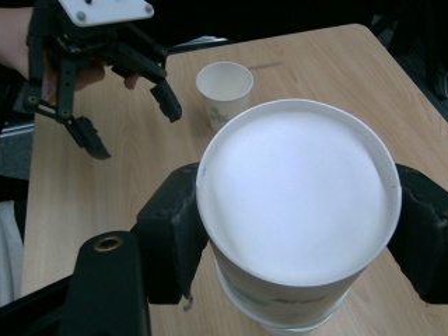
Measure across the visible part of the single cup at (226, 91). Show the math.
Physical size ≈ 7.0 cm
Opposite edges: (204, 100), (254, 81)
Apparent size = √((254 − 204)² + (100 − 81)²) = 53 px
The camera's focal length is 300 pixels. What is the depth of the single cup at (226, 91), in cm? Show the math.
Depth = focal length × physical size ÷ apparent size = 300 × 7.0 ÷ 53 = 39.6 cm
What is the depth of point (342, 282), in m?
0.073
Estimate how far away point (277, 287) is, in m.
0.072
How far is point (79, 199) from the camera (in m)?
0.375
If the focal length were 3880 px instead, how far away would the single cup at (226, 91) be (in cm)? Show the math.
Depth = focal length × physical size ÷ apparent size = 3880 × 7.0 ÷ 53 = 512.5 cm
